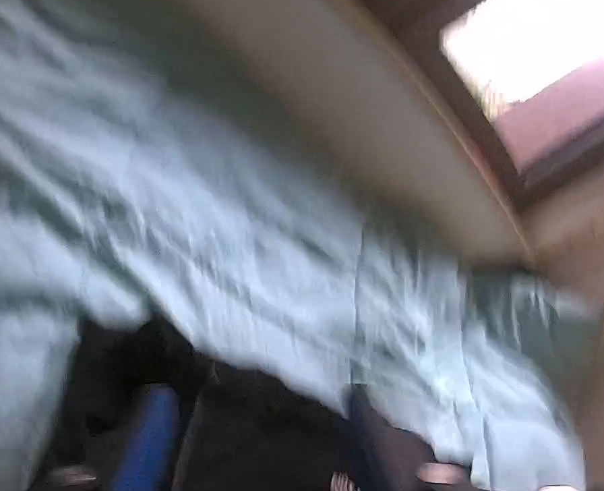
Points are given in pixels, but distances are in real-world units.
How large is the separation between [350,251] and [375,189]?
0.188m

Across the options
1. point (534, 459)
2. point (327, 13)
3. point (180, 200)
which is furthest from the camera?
point (534, 459)

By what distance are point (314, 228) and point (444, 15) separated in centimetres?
43.3

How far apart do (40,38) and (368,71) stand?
1.396 feet

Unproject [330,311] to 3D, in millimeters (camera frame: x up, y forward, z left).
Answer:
(-79, 499, -35)

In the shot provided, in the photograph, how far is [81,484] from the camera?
0.060 m

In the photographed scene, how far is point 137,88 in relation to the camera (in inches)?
15.48

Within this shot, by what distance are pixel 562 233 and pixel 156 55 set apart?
0.878 meters

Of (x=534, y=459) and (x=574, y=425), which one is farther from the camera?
(x=574, y=425)

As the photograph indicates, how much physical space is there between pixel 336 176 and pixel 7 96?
0.450m

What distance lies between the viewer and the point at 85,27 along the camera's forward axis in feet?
1.190

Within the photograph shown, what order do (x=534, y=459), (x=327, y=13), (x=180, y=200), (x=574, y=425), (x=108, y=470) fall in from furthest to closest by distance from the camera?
(x=574, y=425) > (x=534, y=459) > (x=327, y=13) > (x=180, y=200) > (x=108, y=470)

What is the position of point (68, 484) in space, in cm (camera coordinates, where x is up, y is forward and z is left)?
(-4.5, 6.0, 4.4)

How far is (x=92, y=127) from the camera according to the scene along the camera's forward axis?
0.331 meters

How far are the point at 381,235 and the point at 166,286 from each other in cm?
40.1

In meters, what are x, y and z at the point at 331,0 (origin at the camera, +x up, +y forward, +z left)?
(0.320, 0.474, -0.045)

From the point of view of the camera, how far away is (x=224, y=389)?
0.248m

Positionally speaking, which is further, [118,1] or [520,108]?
[520,108]

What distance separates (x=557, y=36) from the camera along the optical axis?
0.618 meters

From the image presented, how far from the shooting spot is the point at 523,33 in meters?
0.622

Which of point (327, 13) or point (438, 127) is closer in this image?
point (327, 13)

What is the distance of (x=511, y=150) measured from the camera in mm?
822

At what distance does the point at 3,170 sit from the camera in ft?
0.802
